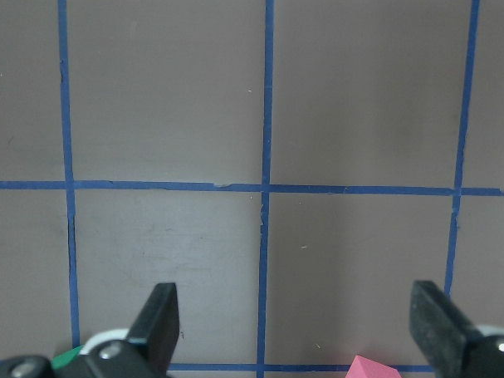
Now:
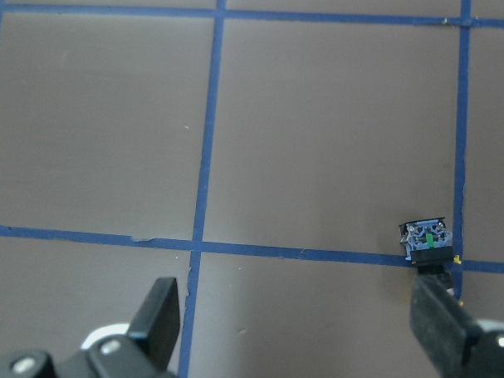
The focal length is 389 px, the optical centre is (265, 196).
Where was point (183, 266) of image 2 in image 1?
[256, 204]
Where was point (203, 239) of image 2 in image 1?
[270, 183]
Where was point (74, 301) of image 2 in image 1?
[173, 235]
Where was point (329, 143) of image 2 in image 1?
[366, 101]
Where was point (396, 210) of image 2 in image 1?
[416, 153]
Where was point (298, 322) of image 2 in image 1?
[344, 238]
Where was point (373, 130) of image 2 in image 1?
[400, 90]
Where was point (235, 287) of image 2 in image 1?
[296, 216]
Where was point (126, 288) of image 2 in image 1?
[213, 223]
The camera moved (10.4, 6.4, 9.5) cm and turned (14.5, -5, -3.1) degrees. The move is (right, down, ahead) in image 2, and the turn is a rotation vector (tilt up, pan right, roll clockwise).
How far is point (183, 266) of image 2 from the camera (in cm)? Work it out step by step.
Same point in image 1: (256, 204)
Lens distortion: small
Without the rotation = (256, 204) rotated by (-14.5, 5, 3.1) degrees = (287, 306)
Shift in x = 287 − 183 = 104 px
Pixels from centre = 287 − 265 = 22 px
Depth = (focal length × move right − pixels from centre × move ahead) / shift = (389 × 10.4 − 22 × 9.5) / 104 = (4045.6 − 209) / 104 = 3836.6 / 104 = 36.9 cm
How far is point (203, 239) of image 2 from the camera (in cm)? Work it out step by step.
Same point in image 1: (270, 183)
Lens distortion: small
Without the rotation = (270, 183) rotated by (-14.5, 5, 3.1) degrees = (303, 284)
Shift in x = 303 − 203 = 100 px
Pixels from centre = 303 − 265 = 38 px
Depth = (focal length × move right − pixels from centre × move ahead) / shift = (389 × 10.4 − 38 × 9.5) / 100 = (4045.6 − 361) / 100 = 3684.6 / 100 = 36.8 cm
